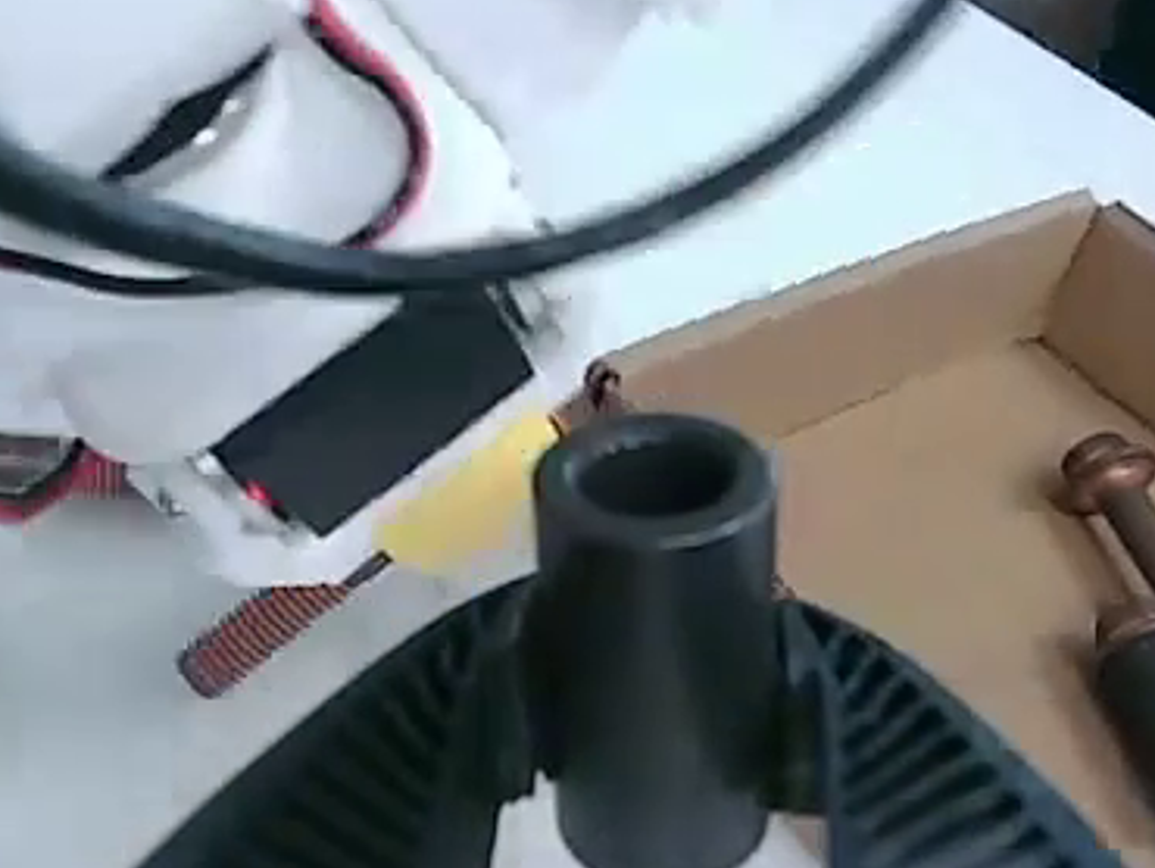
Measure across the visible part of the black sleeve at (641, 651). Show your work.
True size: about 2.2 cm
Edges: (525, 661), (781, 641)
Size in the image = sqrt((781 - 525)^2 + (661 - 641)^2) = 257 px
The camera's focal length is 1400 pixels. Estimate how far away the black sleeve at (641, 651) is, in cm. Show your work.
Distance = focal length * true size / size in the image = 1400 * 2.2 / 257 = 12.0 cm
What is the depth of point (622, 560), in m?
0.110
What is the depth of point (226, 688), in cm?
21.7
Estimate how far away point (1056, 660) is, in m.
0.280
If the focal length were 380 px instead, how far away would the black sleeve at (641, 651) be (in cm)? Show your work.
Distance = focal length * true size / size in the image = 380 * 2.2 / 257 = 3.3 cm
